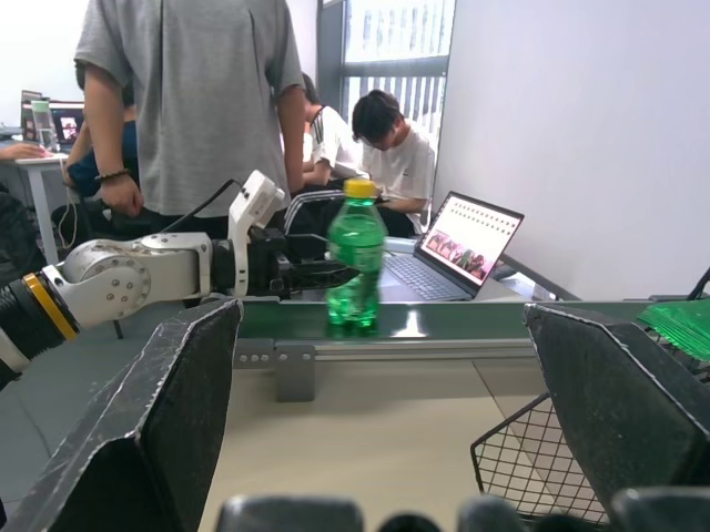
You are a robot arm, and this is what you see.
Need to know the nearer one: pixel (x=231, y=210) or pixel (x=200, y=326).

pixel (x=200, y=326)

So how far away from us is pixel (x=22, y=341) in this picture? Give it in cm. Number only.

32.0

Report the depth value at pixel (x=206, y=482). Give it in cm. Number only.

7.8

Give the 3D distance separating pixel (x=171, y=73) and pixel (x=231, y=210). Give it in cm. Number only.

73.4

Pixel (x=28, y=341) is less than 50cm from camera, true? Write 1 for yes and 0 for no.

1

what depth is pixel (x=277, y=147) at
Give it in cm. Number only.

110.1

How far back from the lens is pixel (x=171, y=73)? Give it in cm. Number only.

97.3

